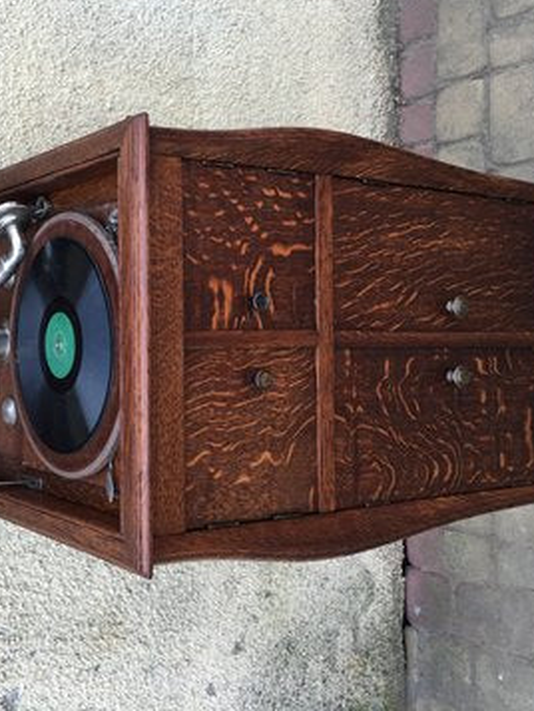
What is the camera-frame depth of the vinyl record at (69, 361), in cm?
126.1
